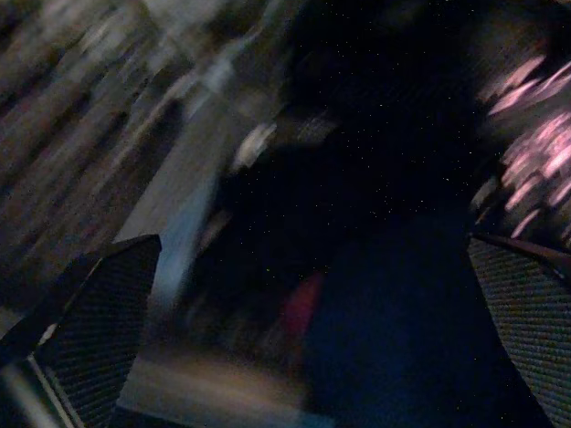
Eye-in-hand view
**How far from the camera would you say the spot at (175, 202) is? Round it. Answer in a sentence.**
The depth is 13 inches.

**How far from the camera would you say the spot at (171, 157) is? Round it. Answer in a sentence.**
The depth is 14 inches.

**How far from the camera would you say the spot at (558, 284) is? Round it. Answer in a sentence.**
The depth is 3 inches.

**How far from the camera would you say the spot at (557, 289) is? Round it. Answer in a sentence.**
The depth is 3 inches.

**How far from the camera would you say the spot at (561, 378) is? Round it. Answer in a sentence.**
The depth is 3 inches.

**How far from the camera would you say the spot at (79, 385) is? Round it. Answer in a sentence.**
The depth is 3 inches.

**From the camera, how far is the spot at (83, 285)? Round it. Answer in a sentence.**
It's 3 inches away.

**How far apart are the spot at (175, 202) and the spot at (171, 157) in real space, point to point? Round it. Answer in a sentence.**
I'd say 2 inches.

